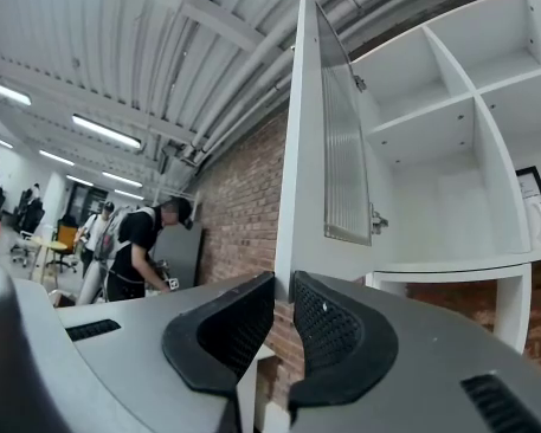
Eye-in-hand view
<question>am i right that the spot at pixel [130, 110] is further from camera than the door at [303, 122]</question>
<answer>yes</answer>
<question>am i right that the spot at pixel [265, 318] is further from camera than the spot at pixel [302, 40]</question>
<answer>no</answer>
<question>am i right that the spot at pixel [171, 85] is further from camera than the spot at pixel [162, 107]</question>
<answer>no</answer>
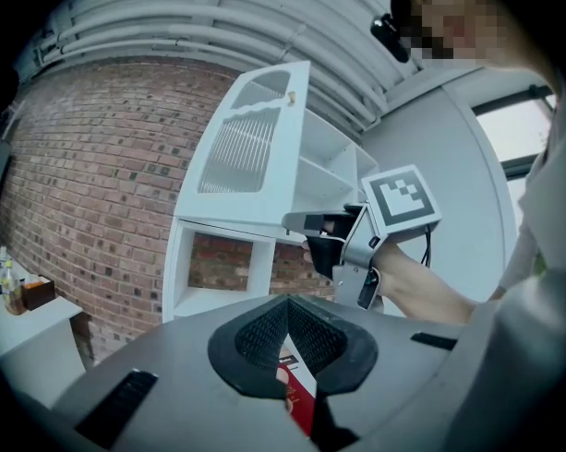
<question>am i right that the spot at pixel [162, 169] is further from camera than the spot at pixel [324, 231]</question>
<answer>yes</answer>
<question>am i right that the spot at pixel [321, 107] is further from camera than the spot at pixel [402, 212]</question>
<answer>yes</answer>
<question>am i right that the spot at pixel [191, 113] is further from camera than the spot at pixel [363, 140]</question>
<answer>no</answer>
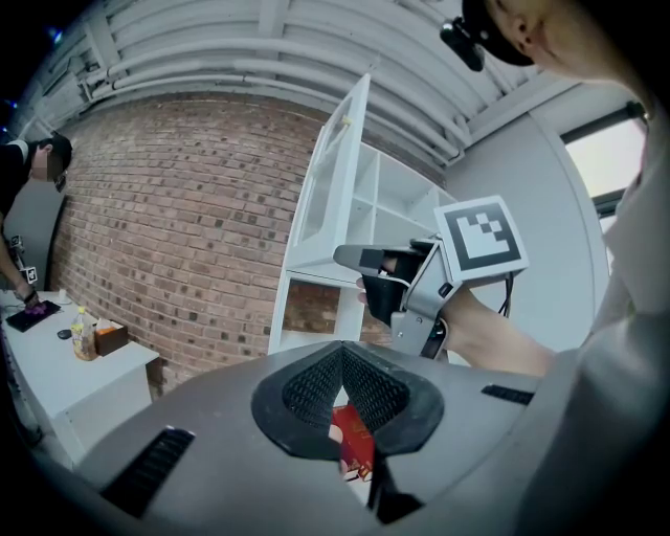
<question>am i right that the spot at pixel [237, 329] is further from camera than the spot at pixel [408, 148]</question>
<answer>no</answer>
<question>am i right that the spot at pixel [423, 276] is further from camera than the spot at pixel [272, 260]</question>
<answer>no</answer>
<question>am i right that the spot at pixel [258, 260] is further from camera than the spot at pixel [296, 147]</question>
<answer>no</answer>
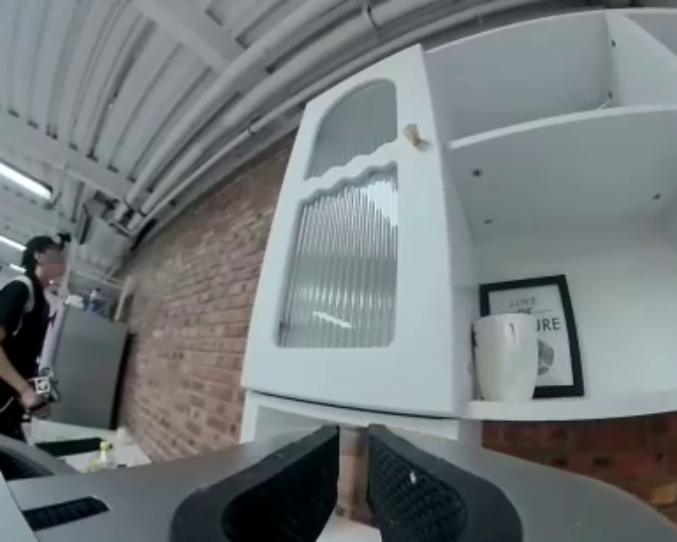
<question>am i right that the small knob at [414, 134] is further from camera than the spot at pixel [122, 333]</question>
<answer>no</answer>
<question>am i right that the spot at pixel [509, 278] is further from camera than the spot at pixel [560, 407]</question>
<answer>yes</answer>
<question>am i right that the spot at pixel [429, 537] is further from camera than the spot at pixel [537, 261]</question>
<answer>no</answer>
